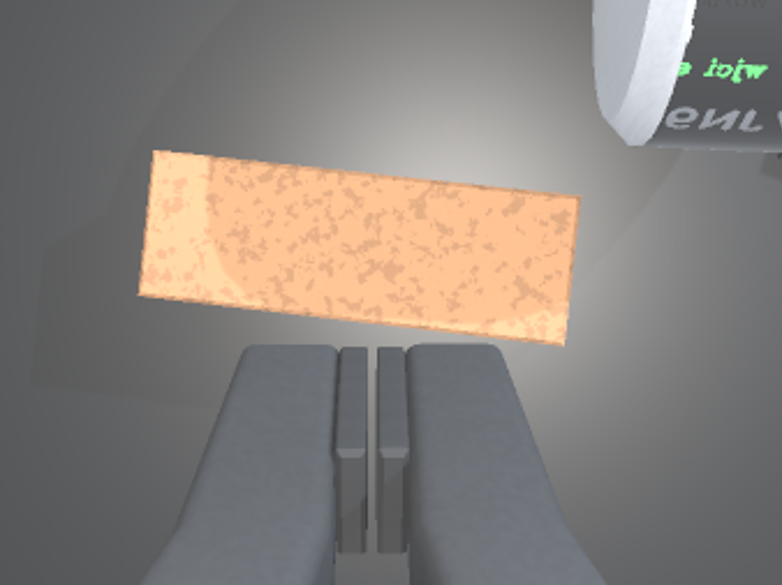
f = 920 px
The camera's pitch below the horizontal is 84°.
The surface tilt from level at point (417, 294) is 0°.
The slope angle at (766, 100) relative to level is 63°.
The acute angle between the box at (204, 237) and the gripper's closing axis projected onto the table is 6°.
